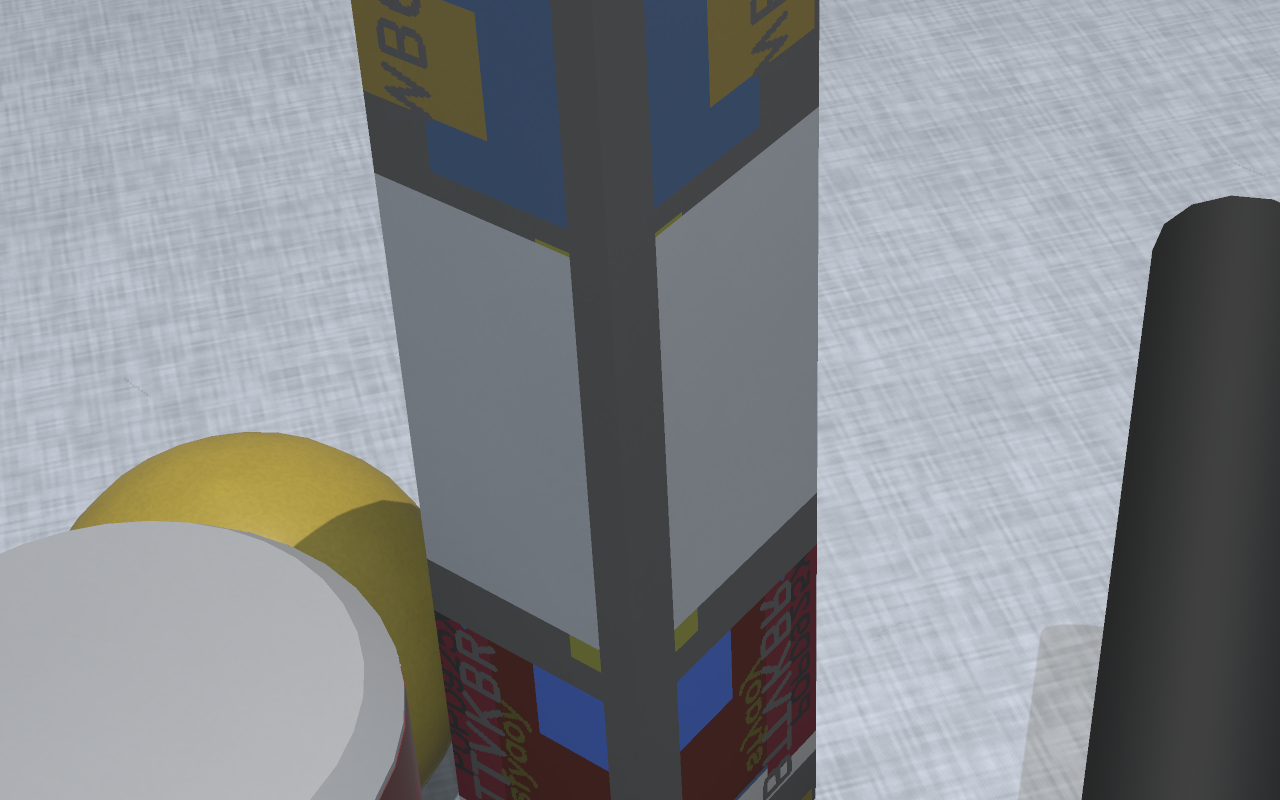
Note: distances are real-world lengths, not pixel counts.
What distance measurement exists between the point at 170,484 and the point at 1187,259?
0.540ft

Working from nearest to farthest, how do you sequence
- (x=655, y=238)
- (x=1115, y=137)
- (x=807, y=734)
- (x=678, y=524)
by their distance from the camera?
(x=655, y=238) → (x=678, y=524) → (x=807, y=734) → (x=1115, y=137)

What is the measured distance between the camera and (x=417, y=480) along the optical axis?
1.141 feet

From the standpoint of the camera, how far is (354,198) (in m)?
0.553

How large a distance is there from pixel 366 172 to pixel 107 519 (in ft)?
0.657

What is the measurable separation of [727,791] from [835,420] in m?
0.123

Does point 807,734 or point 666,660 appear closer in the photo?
point 666,660

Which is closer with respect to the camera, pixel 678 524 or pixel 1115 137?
pixel 678 524

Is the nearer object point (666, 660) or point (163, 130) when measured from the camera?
point (666, 660)

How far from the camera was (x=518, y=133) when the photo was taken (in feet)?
0.955

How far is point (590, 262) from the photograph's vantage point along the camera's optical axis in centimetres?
29.6

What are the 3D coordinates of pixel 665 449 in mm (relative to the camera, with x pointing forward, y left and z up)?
(323, -3, -7)

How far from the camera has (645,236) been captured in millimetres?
298

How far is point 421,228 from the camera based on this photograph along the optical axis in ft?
1.030

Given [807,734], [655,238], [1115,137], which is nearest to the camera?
[655,238]

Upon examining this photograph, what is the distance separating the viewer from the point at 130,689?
26.8 cm

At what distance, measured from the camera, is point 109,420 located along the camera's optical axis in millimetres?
496

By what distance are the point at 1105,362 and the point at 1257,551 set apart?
24.1 cm

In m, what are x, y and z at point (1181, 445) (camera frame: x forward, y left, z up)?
(0.268, -0.060, -0.005)

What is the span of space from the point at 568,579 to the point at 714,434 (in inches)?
1.14

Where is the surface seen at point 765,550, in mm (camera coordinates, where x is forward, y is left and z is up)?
(358, -19, -22)

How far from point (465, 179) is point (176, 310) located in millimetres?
234

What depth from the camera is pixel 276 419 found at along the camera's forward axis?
493 mm
